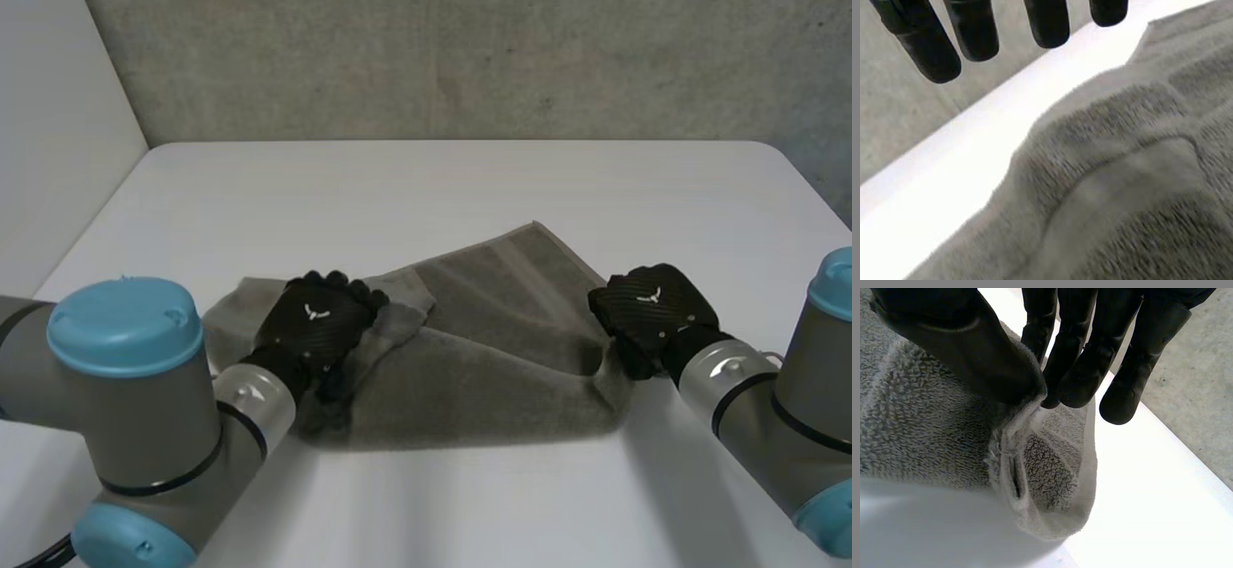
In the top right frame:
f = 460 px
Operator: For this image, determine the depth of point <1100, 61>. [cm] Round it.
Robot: 55 cm
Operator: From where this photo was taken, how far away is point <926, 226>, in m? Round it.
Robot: 0.41 m
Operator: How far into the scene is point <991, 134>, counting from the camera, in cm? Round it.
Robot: 53 cm
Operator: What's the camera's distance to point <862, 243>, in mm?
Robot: 461 mm
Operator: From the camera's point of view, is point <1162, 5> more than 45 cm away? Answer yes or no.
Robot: yes
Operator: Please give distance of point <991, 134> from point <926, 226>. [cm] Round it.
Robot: 15 cm
